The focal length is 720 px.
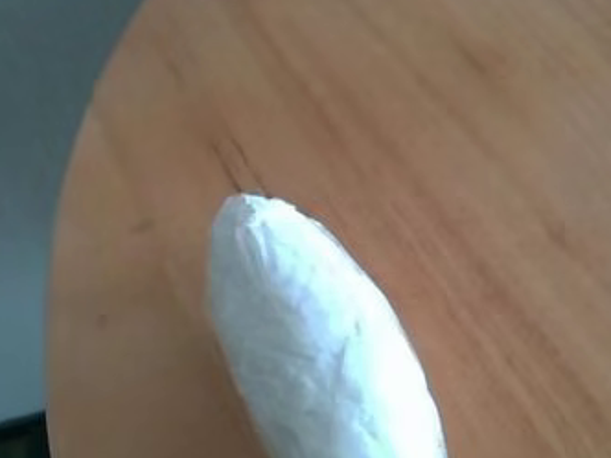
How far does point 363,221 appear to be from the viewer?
0.247 metres

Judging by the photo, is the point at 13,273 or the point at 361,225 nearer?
the point at 361,225

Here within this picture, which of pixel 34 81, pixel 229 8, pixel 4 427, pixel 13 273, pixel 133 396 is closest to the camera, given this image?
pixel 133 396

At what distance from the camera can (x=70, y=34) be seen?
1.601 ft

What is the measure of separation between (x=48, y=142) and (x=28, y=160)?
2.7 cm

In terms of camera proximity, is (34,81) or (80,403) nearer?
(80,403)

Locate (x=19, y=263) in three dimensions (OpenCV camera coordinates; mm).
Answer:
(-267, 34, 677)

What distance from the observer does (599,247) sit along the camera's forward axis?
0.761ft

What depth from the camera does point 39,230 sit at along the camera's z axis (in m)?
0.646

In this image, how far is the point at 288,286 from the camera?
0.182 meters

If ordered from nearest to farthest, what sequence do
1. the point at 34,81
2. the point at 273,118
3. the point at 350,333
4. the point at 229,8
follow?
the point at 350,333 < the point at 273,118 < the point at 229,8 < the point at 34,81

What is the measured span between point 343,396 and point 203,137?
5.50 inches

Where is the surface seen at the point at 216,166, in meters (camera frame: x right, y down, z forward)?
(-0.032, -0.022, 0.267)

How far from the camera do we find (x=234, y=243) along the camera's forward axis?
7.55 inches

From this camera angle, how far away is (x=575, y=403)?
0.675ft

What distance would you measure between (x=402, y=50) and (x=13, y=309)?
587mm

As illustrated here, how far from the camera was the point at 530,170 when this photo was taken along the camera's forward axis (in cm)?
25.1

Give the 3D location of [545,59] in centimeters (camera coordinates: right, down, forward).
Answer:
(9.1, -6.3, 27.6)

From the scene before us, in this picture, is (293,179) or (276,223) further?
(293,179)

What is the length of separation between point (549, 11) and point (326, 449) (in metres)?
0.208

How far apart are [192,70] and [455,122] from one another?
10.6 centimetres

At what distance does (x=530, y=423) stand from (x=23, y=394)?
840 mm

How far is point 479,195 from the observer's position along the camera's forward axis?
0.247 m
